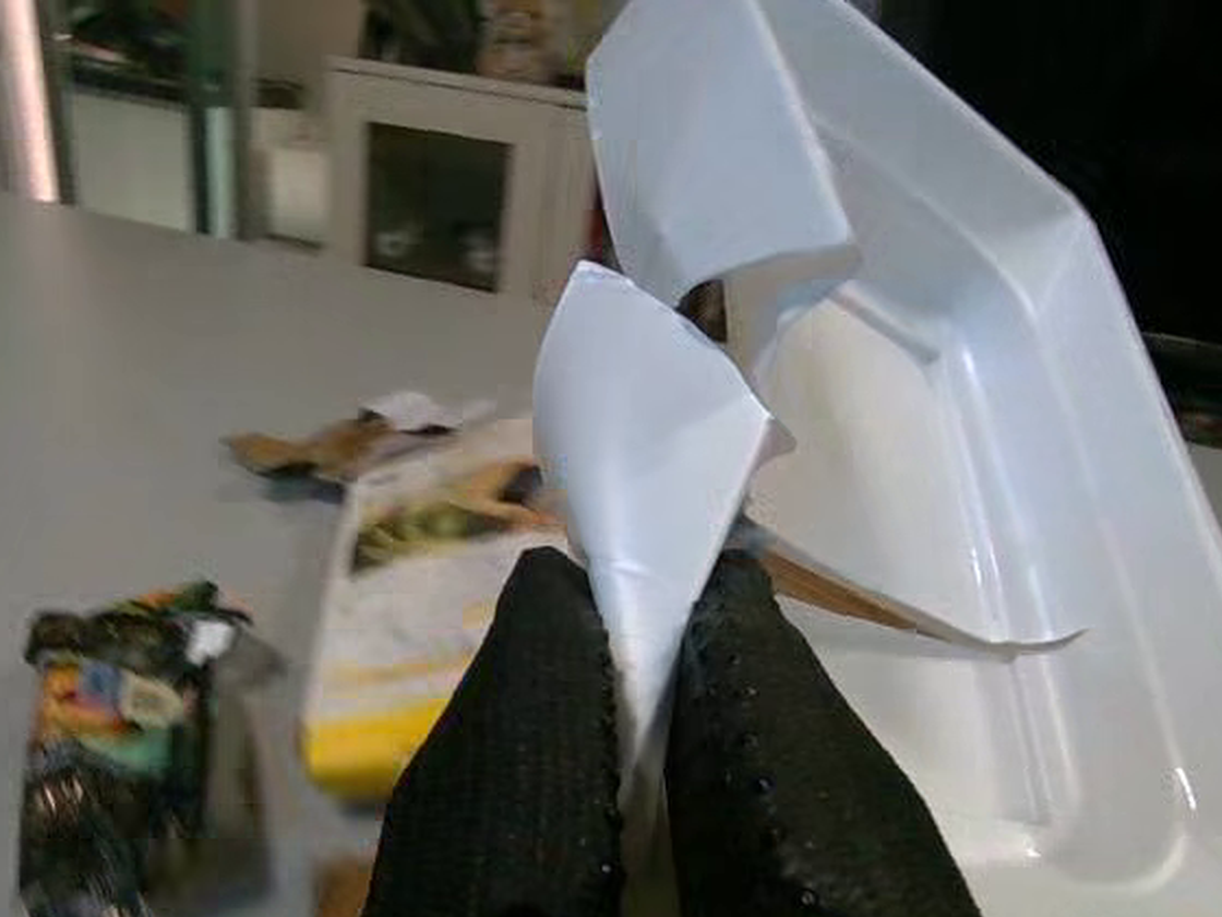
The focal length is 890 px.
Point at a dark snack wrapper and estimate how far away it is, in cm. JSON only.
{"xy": [138, 813], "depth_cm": 21.7}
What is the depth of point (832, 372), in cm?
19.0
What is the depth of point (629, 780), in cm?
7.3
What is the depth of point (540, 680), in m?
0.066
